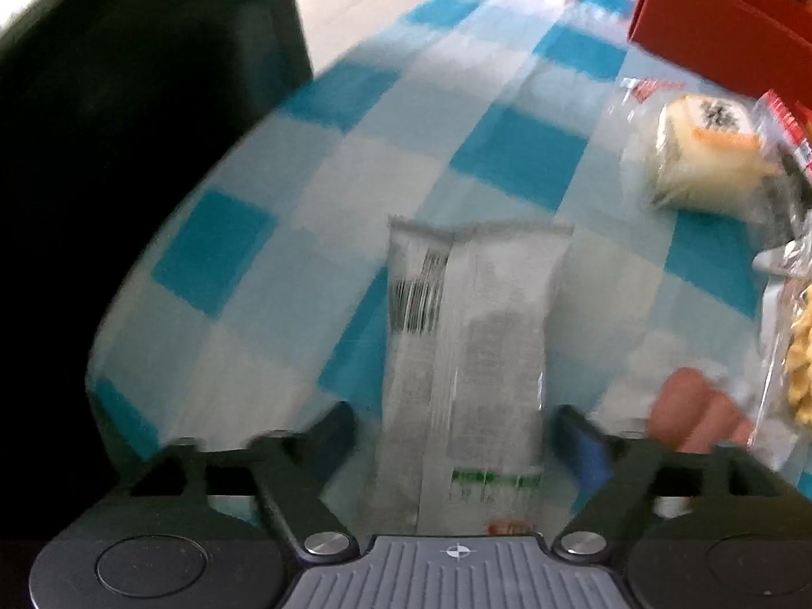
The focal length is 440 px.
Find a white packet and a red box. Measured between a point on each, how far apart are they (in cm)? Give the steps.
White packet: pixel (469, 296), depth ≈ 15.3 cm
Red box: pixel (708, 15), depth ≈ 19.5 cm
Difference in the image plane ≈ 24.4 cm
Depth difference = 19.5 - 15.3 = 4.2 cm
Distance = √(difference in the image plane² + depth difference²) = √(24.4² + 4.2²) = 24.8 cm
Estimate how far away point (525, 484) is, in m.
0.142
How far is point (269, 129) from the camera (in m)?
0.206
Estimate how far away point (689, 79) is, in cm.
23.8
